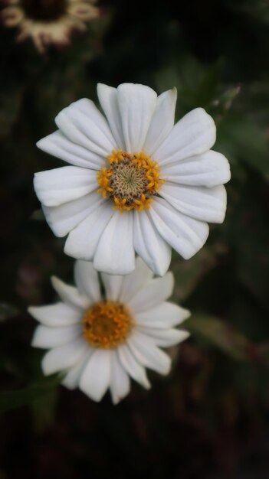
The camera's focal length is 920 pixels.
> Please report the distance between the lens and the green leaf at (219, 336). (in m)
0.334 metres, roughly.
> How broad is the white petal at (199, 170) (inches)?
It measures about 0.3 inches.
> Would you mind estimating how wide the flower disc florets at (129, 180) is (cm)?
About 1.8 centimetres.
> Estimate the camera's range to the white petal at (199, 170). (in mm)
It's roughly 257 millimetres from the lens.
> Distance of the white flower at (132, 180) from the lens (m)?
I'd estimate 0.264 metres.
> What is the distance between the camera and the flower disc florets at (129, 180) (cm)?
Depth: 26.4 centimetres.
